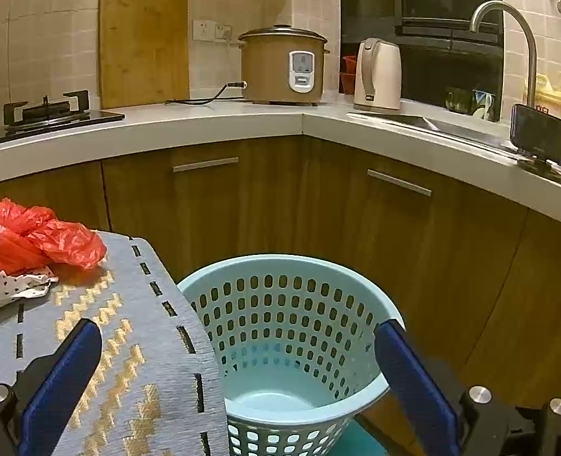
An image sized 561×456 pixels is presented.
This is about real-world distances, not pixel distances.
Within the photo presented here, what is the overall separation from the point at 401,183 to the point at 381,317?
0.990ft

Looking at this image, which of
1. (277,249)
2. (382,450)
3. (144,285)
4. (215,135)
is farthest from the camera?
(277,249)

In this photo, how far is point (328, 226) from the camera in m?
0.78

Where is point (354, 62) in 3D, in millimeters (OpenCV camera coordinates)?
(305, -639, 1161)

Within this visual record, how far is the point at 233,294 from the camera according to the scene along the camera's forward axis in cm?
45.4

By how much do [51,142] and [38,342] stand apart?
0.36m

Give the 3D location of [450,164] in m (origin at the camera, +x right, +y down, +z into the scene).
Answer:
(0.284, -0.104, 0.494)

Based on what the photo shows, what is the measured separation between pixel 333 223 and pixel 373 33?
3.022 ft

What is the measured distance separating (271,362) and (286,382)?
0.05 metres

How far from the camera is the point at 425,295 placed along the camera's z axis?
59.9 cm

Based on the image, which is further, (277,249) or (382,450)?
(277,249)

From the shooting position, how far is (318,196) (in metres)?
0.78

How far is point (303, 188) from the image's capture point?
808 mm

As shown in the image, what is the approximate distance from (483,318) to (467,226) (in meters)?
0.17

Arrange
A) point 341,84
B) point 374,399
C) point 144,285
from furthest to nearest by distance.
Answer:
point 341,84 → point 144,285 → point 374,399

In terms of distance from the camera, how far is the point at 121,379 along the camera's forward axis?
0.572 ft

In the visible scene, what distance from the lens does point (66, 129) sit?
0.48m

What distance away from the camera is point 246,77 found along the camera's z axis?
0.95 metres

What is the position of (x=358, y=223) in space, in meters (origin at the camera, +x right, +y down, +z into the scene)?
(0.168, -0.010, 0.704)

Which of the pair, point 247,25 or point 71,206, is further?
point 247,25

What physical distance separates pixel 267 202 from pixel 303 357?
38.6 centimetres

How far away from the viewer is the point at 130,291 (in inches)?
10.62

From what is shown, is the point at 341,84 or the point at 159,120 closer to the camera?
the point at 159,120
